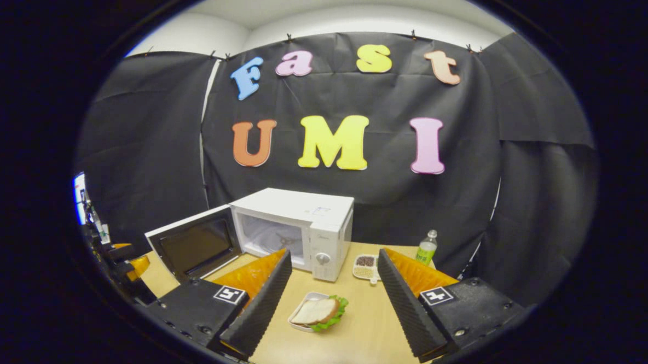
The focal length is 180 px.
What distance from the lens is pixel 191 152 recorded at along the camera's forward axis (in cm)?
84.5

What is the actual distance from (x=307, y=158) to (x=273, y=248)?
1.732ft

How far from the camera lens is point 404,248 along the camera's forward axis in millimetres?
680

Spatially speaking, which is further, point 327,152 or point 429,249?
point 327,152

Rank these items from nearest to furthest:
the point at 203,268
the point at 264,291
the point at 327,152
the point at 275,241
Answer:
the point at 264,291
the point at 203,268
the point at 275,241
the point at 327,152

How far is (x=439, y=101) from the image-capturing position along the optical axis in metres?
0.631

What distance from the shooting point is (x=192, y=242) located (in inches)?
16.51

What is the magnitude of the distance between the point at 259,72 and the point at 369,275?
135.3 cm

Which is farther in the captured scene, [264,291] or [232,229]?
[232,229]

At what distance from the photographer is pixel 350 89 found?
0.776m

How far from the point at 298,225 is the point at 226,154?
0.873 m

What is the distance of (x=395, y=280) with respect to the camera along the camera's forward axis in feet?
0.299

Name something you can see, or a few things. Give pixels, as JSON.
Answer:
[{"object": "sandwich", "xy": [317, 312]}]

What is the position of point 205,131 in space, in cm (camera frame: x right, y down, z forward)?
(-90.9, -43.7, 106.1)

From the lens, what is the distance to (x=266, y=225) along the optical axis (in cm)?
68.8

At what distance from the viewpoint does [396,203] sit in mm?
783

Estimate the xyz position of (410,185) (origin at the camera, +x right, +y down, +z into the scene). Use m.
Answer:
(0.404, 0.015, 0.747)

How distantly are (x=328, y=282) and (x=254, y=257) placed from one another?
12.41 inches
